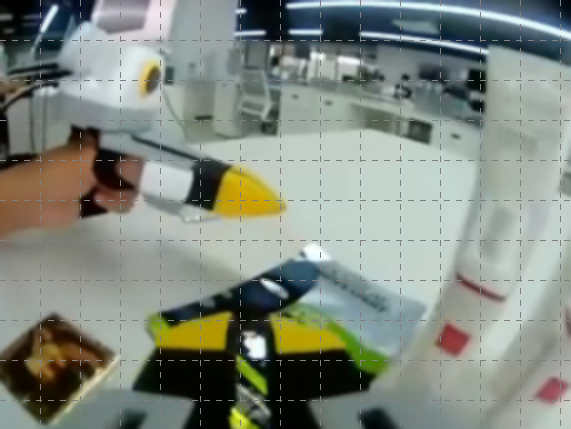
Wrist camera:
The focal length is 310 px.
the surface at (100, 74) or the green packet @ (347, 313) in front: the surface at (100, 74)
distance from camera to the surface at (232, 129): 381cm
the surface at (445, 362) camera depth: 13cm
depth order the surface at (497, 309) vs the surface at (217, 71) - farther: the surface at (217, 71)
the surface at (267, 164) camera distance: 52cm
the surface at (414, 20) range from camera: 428cm
